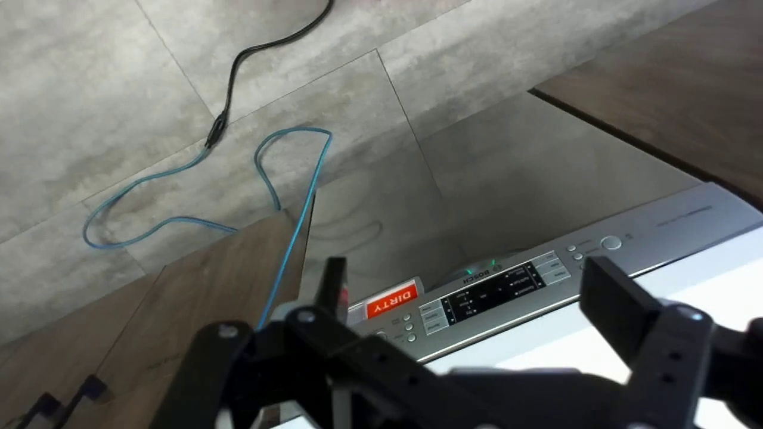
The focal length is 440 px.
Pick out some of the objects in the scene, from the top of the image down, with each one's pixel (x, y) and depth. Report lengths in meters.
- wooden cabinet: [687, 92], 0.736 m
- black cable: [220, 124], 1.138 m
- wooden cabinet: [135, 338], 0.924 m

